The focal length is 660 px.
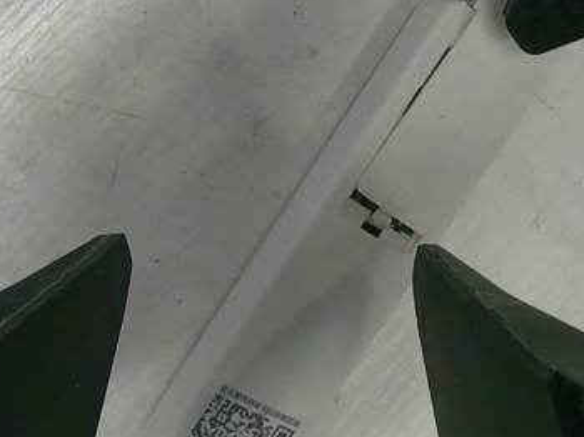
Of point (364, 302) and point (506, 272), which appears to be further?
point (506, 272)

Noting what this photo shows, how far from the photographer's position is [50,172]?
16.0 cm

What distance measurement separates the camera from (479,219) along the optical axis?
0.19m

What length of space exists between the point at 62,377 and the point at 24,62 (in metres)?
0.08

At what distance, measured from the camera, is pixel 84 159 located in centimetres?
16.1

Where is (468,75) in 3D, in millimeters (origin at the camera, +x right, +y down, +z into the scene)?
(43, -35, 158)

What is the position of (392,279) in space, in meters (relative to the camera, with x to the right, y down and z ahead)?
(0.026, 0.015, 0.168)

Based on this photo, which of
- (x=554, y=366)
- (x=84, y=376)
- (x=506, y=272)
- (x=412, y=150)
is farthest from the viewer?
(x=506, y=272)

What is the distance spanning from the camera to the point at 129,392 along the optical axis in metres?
0.18

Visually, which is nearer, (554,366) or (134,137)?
(554,366)

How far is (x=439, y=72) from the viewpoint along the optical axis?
0.16 meters

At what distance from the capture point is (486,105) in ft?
0.53

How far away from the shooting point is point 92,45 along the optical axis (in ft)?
0.51

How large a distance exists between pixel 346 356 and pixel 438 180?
0.05 metres

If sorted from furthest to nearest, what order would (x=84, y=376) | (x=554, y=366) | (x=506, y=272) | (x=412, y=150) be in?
(x=506, y=272)
(x=412, y=150)
(x=84, y=376)
(x=554, y=366)

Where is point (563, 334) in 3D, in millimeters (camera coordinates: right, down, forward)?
(39, 16, 94)

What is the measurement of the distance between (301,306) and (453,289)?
55mm

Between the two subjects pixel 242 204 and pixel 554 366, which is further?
pixel 242 204

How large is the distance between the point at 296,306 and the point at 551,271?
0.09m

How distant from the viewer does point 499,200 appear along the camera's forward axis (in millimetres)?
194

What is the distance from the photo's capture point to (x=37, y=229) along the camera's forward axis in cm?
16.3

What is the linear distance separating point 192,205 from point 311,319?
1.66 inches

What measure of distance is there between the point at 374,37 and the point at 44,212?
0.314 feet
